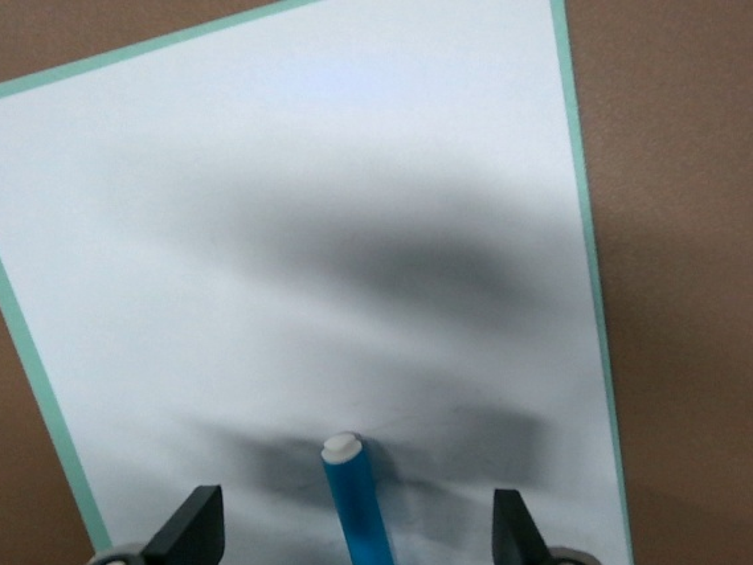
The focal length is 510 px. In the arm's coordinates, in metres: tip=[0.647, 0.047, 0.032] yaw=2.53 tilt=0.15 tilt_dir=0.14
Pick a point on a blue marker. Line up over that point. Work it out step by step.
Blue marker: at (350, 482)
Going straight down, the gripper lands at: (373, 467)
Error right in the image ≈ -0.008 m
Error up in the image ≈ -0.003 m
Image right, in the arm's axes = (cos(yaw), sin(yaw)) = (cos(2.53), sin(2.53)) = (-0.819, 0.574)
Image up, in the arm's axes = (-sin(yaw), cos(yaw)) = (-0.574, -0.819)
Move = error right × image right + error up × image up = -0.008 × (-0.819, 0.574) + (-0.003) × (-0.574, -0.819) = (0.008, -0.002) m
Target = tip + move = (0.647, 0.047) + (0.008, -0.002) = (0.655, 0.045) m
Length of the move = √(0.008² + (-0.002)²) = 0.008 m
Lined up before the move (within 0.02 m)? 0.008 < 0.02, so yes
